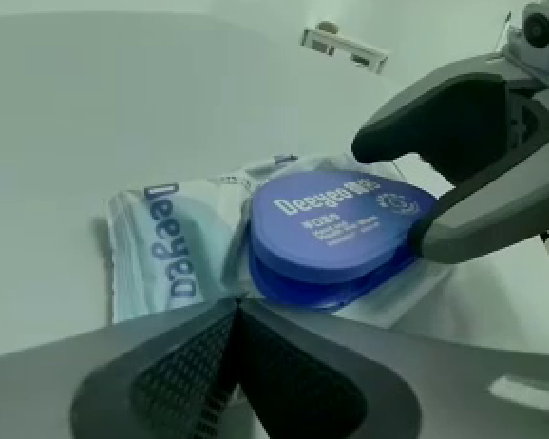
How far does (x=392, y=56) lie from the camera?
3.578 metres

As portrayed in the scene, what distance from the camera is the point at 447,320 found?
0.526 feet

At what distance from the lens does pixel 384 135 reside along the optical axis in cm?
15.6

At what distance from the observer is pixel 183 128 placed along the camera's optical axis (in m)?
0.221

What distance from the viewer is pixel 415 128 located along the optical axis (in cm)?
15.3

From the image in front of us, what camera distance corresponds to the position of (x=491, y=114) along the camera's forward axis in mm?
139

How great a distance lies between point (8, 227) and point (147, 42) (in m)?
0.430

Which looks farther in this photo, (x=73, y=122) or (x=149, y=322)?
(x=73, y=122)

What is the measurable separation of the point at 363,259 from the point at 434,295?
7.8 cm

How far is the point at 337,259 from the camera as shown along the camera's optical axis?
125 mm

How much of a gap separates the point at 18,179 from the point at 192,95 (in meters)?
0.197

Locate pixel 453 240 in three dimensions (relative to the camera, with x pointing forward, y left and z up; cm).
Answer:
(10.3, -6.7, -1.0)

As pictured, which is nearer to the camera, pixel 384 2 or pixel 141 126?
pixel 141 126

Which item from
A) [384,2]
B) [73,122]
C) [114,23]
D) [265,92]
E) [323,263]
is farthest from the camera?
[384,2]

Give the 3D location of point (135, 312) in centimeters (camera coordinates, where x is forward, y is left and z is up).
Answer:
(11.6, 5.8, -4.2)

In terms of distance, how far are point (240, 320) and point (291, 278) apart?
0.100ft

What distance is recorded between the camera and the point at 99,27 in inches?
15.83

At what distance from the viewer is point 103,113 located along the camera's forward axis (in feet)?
0.659

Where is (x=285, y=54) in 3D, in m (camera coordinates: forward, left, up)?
(0.616, -0.036, 0.394)

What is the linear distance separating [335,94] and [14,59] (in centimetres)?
47.1

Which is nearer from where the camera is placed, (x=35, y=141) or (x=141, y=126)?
(x=35, y=141)

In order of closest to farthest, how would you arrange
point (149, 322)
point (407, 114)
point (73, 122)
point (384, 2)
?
point (149, 322), point (407, 114), point (73, 122), point (384, 2)

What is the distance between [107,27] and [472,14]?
4555 millimetres
